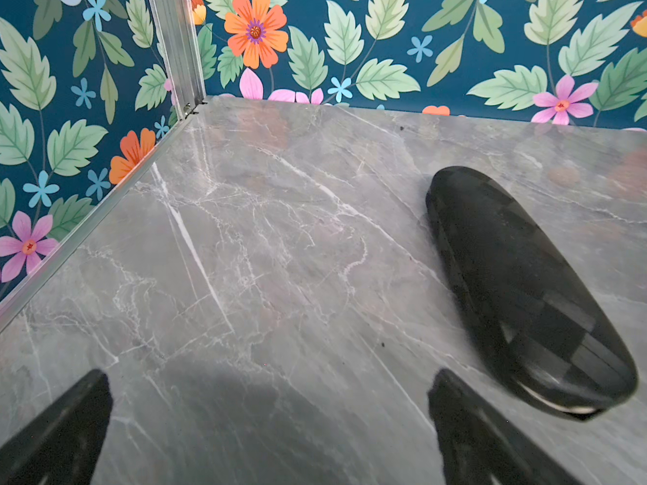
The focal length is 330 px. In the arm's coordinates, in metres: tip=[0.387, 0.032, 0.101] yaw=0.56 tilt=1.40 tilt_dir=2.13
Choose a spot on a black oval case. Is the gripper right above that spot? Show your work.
Black oval case: pixel (526, 291)
Spot straight below the gripper: (282, 482)
Error right in the picture ≈ 0.131 m
Error up in the picture ≈ 0.063 m
Picture right, in the arm's axes = (cos(yaw), sin(yaw)) = (cos(0.56), sin(0.56)) = (0.847, 0.531)
Picture up, in the arm's axes = (-sin(yaw), cos(yaw)) = (-0.531, 0.847)
Move = error right × picture right + error up × picture up = 0.131 × (0.847, 0.531) + 0.063 × (-0.531, 0.847) = (0.078, 0.123) m
New position = tip + move = (0.387, 0.032) + (0.078, 0.123) = (0.465, 0.155) m
Distance to move = √(0.078² + 0.123²) = 0.146 m
Lined up (within 0.02 m)? 0.146 ≥ 0.02, so no
